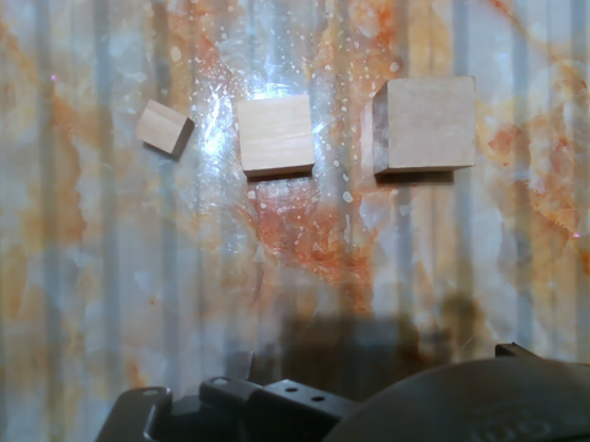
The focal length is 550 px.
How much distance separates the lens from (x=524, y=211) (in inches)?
17.08

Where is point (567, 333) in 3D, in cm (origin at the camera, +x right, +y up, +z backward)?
(20.9, -8.6, -43.6)

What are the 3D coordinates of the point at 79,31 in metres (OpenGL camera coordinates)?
(-0.164, 0.144, -0.420)

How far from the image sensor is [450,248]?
43.2 centimetres

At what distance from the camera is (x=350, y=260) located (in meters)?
0.43

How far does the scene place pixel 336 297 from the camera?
1.409 ft

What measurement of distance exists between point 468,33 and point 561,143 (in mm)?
109

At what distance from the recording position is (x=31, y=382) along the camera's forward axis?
0.42 meters

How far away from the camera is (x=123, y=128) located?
423 millimetres

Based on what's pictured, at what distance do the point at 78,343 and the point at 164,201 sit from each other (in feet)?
0.42

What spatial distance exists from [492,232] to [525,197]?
3.7 cm

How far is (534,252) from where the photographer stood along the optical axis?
0.43 metres

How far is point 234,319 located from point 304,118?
0.16 m

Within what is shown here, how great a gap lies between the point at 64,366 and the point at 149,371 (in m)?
0.07

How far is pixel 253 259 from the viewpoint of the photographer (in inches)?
16.83

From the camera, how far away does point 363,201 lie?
1.410ft

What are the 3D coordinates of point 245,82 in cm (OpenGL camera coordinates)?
(-3.8, 10.6, -42.5)

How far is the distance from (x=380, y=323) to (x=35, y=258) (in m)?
0.27
